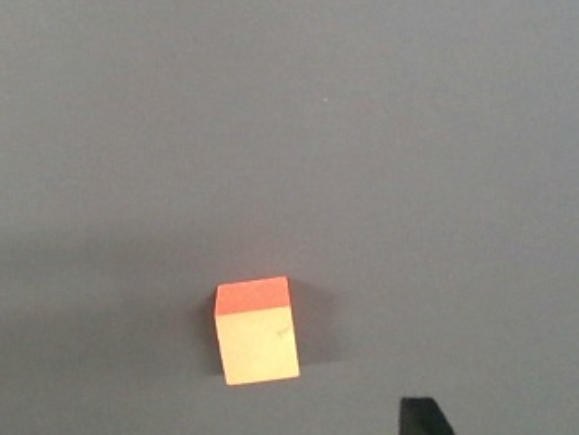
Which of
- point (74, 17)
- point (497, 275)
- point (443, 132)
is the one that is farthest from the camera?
point (497, 275)

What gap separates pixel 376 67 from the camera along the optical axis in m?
0.556

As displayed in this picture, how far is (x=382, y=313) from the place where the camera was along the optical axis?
0.622m

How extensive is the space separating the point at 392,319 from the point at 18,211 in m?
0.336

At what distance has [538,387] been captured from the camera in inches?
25.69

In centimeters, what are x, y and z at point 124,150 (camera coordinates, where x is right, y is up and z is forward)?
(-13.6, 5.6, 56.4)

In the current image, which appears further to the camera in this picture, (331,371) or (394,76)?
(331,371)

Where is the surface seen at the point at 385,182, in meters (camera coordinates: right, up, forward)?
(0.078, 0.030, 0.585)

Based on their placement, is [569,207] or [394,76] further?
[569,207]

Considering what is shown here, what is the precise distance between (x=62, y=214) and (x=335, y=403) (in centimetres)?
29.7

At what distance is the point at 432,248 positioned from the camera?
606 millimetres

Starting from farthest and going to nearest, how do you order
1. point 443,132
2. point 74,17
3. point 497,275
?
point 497,275, point 443,132, point 74,17

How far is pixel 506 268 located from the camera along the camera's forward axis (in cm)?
61.5

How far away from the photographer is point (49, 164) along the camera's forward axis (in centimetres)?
56.3

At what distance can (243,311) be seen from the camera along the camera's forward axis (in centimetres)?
55.6

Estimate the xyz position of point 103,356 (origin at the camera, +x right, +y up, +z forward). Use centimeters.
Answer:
(-16.8, -12.5, 62.0)

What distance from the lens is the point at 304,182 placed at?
1.907ft

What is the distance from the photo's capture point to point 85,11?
528 mm

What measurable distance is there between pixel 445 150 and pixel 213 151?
0.190 meters

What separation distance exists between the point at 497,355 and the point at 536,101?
22.6cm

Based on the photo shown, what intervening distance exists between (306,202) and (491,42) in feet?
0.637

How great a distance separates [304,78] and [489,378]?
1.041 feet
